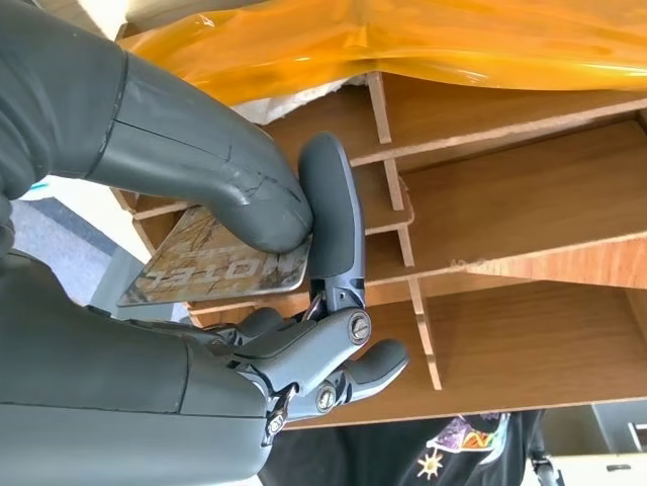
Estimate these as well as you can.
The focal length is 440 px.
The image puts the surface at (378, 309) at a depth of 24.9 centimeters.
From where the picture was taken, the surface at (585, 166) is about 17.1 centimeters away.
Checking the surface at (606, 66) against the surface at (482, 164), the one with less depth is the surface at (606, 66).
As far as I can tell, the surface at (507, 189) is 17.7 centimeters from the camera.
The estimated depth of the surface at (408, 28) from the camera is 13.1 centimeters.
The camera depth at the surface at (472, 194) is 18.1 centimeters.
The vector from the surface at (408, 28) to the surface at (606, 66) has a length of 5.7 centimeters.
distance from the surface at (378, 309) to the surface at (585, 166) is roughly 12.5 centimeters
